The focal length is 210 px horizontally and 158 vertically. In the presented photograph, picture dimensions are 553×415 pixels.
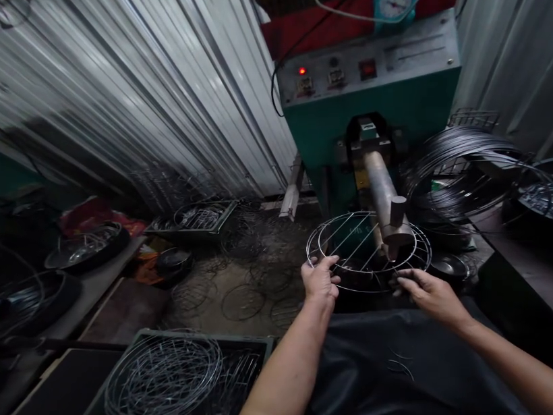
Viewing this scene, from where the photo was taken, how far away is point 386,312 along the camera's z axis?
1.476 feet

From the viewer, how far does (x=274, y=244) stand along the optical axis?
1.330m

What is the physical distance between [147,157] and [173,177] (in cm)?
26.6

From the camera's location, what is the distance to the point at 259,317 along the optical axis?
3.367 ft

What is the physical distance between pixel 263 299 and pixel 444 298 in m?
1.024

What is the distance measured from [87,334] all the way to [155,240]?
0.873m

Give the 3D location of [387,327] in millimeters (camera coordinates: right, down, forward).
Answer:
(246, 354, 414)

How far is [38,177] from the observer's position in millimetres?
1424

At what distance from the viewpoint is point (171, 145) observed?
140.2cm

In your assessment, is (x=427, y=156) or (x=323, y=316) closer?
(x=323, y=316)

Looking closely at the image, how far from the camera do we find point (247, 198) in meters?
1.557

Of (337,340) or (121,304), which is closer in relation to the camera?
(337,340)

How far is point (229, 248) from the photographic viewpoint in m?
1.378

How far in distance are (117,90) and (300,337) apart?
1.548 m

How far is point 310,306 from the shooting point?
0.316 meters

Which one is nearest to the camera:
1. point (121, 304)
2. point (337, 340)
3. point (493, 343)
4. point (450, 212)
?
point (493, 343)

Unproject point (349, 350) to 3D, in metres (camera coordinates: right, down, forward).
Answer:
(0.152, 0.400, 0.395)

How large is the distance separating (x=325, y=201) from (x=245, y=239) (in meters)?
0.879

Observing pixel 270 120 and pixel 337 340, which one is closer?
pixel 337 340

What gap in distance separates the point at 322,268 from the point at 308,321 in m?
0.109

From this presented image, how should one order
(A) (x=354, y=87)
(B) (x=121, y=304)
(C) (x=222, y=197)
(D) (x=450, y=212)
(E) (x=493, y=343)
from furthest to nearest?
(C) (x=222, y=197) → (B) (x=121, y=304) → (D) (x=450, y=212) → (A) (x=354, y=87) → (E) (x=493, y=343)

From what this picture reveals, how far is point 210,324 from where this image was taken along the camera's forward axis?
1.114 m

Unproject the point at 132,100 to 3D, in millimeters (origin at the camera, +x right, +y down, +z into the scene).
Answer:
(-689, -681, 1234)
